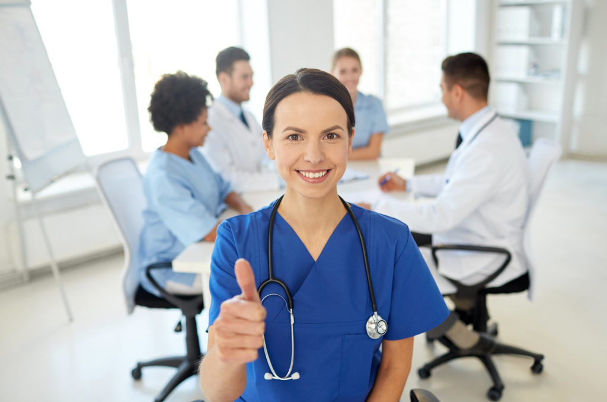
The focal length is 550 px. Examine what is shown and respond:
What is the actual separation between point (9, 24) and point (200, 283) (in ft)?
5.59

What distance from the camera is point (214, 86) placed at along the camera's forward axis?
14.6 feet

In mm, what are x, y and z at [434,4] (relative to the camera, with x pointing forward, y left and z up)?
(5961, -1431, 2141)

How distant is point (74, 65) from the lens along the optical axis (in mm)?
3713

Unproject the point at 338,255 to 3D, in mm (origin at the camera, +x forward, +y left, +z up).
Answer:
(1222, -79, -121)

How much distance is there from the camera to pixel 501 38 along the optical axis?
593cm

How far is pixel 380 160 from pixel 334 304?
6.86 feet

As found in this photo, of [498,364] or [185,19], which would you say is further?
[185,19]

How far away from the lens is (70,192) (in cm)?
350

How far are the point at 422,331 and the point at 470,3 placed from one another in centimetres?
536

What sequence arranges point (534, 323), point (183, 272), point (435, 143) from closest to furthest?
point (183, 272), point (534, 323), point (435, 143)

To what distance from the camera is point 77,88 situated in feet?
12.3

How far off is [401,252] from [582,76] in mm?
5371

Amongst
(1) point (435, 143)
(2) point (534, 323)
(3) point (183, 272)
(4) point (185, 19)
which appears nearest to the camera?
(3) point (183, 272)

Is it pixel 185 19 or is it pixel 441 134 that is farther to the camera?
pixel 441 134

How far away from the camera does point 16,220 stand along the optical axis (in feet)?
11.0

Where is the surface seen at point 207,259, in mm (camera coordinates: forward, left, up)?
(1913, 335, -204)

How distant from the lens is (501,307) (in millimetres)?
2943

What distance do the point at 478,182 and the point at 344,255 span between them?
106 centimetres

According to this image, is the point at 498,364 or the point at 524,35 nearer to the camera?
the point at 498,364

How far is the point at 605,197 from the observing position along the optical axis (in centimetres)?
462

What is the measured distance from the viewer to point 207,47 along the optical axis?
435cm

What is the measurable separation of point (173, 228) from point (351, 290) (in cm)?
106
